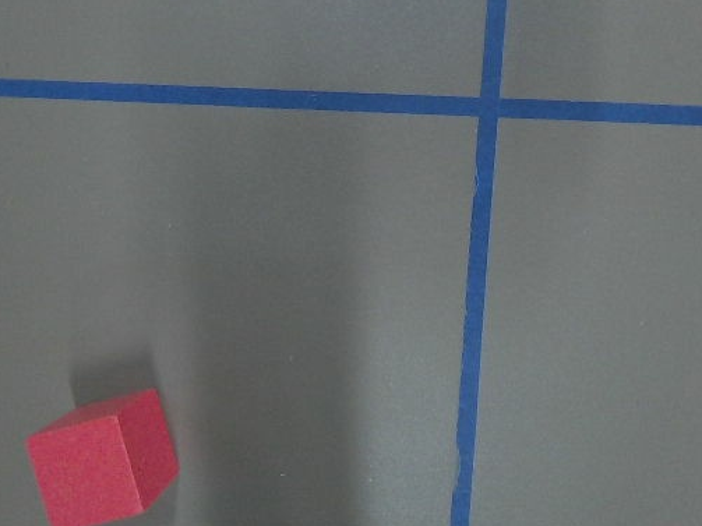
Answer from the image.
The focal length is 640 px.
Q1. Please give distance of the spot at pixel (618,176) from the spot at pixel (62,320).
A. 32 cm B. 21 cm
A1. A. 32 cm

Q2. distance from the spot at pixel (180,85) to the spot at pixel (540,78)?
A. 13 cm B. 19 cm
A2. B. 19 cm

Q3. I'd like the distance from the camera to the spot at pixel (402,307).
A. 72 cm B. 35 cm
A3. B. 35 cm

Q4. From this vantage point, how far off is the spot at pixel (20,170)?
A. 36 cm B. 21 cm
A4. A. 36 cm

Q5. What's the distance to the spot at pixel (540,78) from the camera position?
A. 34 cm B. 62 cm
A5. A. 34 cm

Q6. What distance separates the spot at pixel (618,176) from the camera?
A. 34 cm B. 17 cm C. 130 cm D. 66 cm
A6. A. 34 cm

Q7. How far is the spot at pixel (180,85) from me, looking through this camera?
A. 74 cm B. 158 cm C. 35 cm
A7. C. 35 cm

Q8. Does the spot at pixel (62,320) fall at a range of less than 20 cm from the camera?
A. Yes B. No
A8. B. No

